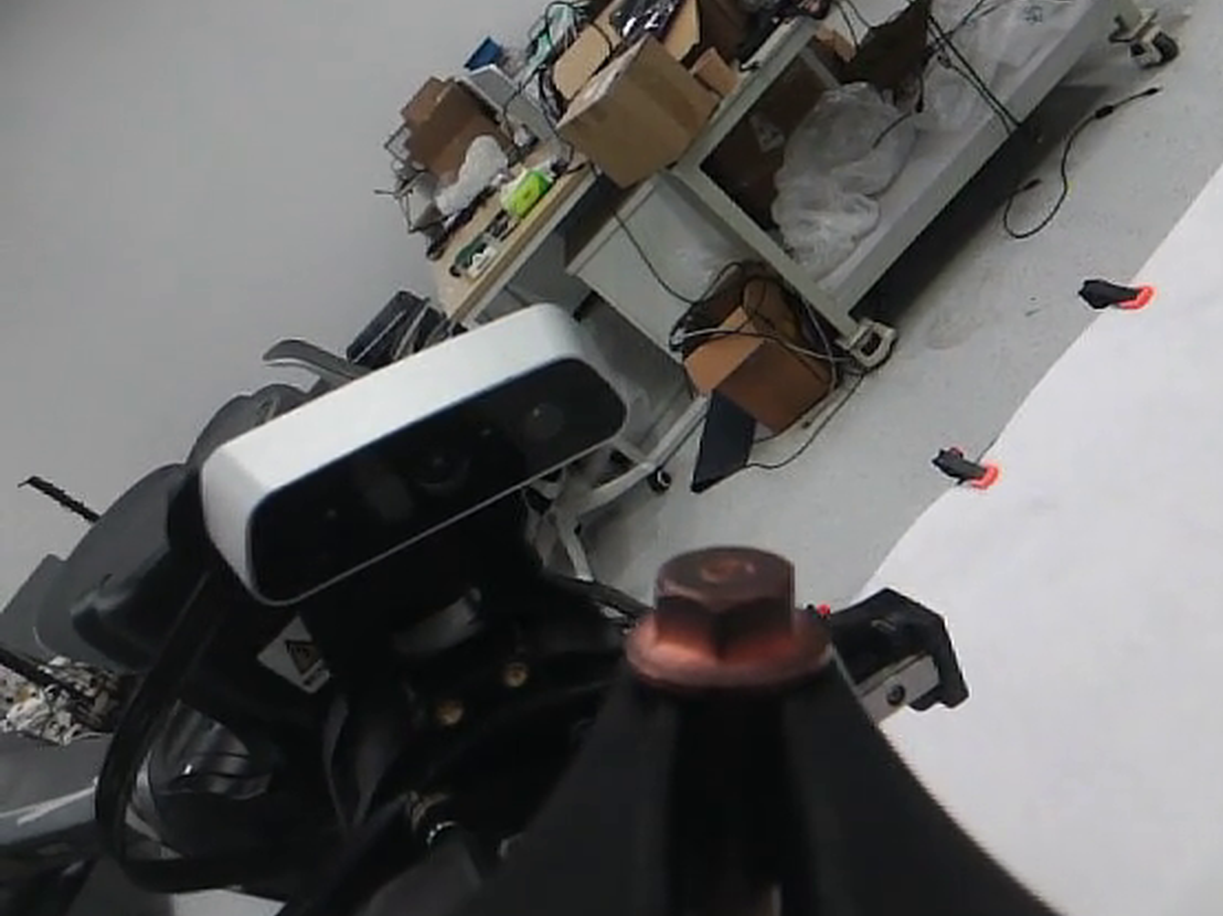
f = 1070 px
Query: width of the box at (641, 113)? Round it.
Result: 26 cm wide.
